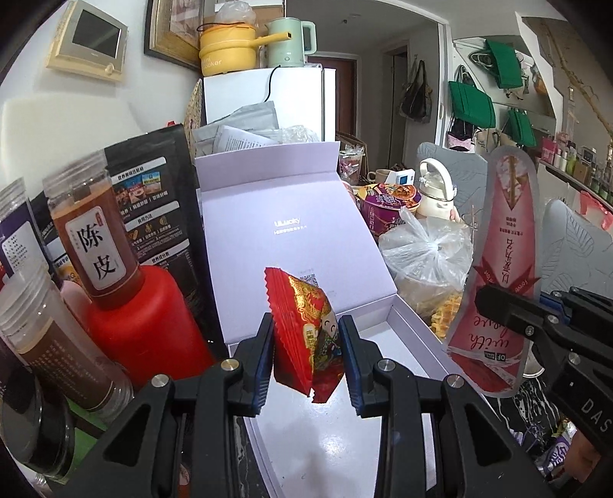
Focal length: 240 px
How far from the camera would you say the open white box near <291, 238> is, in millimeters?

300 mm.

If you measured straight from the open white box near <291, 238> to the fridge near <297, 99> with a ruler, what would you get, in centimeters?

71.6 cm.

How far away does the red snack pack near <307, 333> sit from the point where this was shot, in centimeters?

8.3 cm.

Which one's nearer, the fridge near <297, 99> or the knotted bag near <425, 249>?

The knotted bag.

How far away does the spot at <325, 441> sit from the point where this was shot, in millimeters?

189 mm.

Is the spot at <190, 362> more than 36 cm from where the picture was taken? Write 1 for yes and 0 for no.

0

